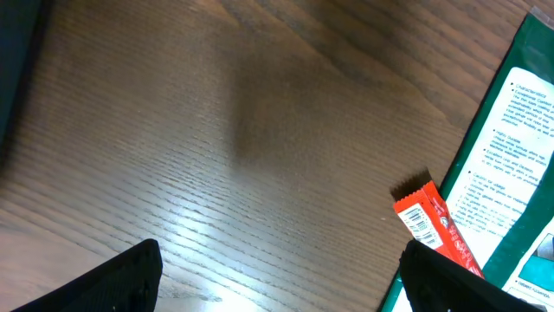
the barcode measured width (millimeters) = 15
